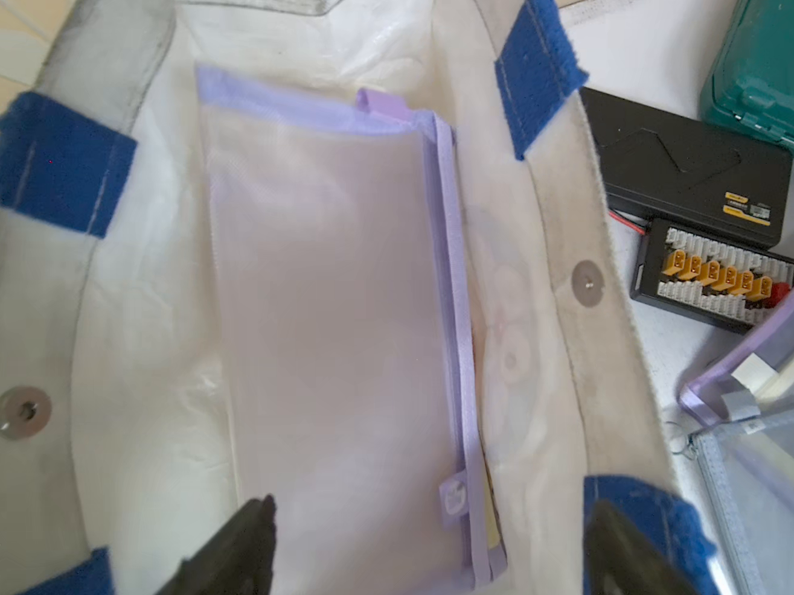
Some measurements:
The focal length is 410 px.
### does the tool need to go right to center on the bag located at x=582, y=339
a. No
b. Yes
b.

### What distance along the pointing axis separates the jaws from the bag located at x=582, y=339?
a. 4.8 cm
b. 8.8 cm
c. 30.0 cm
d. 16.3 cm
a.

